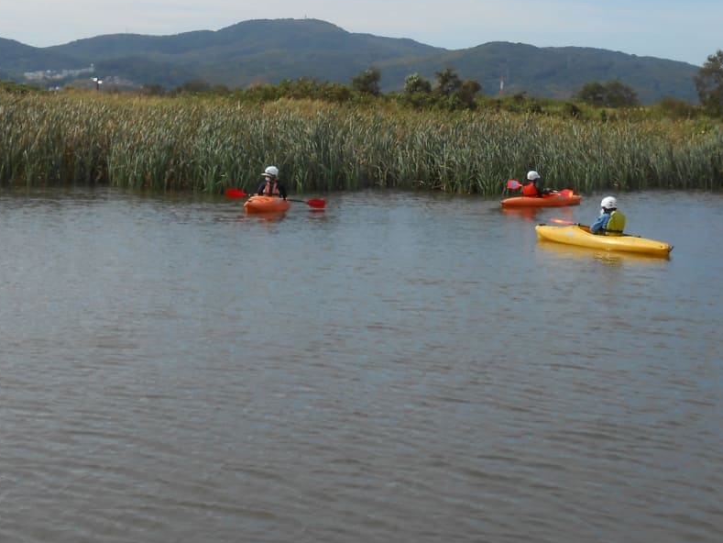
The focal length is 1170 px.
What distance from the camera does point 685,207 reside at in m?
25.1

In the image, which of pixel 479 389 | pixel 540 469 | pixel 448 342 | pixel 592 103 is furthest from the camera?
pixel 592 103

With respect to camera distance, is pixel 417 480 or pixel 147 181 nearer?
pixel 417 480

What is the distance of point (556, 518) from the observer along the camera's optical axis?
686 centimetres

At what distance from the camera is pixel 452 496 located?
23.3 feet

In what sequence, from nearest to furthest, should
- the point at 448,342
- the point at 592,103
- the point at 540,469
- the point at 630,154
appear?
the point at 540,469 → the point at 448,342 → the point at 630,154 → the point at 592,103

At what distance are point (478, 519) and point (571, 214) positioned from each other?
17.5 metres

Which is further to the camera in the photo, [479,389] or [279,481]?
[479,389]

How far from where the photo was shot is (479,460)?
7757 millimetres

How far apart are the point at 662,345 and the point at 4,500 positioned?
23.1ft

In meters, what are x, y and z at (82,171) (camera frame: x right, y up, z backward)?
(-6.03, 2.14, -24.86)

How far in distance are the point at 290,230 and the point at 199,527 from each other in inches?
507

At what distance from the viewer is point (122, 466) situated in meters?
7.27

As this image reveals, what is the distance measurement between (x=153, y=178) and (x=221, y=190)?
4.88ft

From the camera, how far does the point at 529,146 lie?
27405mm

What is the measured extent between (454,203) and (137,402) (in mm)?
16295

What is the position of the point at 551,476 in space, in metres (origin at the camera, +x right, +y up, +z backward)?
(1.17, -1.27, -7.56)

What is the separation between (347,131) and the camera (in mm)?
27241

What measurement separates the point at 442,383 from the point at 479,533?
3.12 meters

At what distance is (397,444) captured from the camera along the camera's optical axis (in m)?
8.01

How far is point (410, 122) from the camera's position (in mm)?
29730

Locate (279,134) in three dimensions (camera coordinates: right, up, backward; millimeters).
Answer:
(-1791, 2983, -25373)

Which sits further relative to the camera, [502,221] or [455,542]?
[502,221]
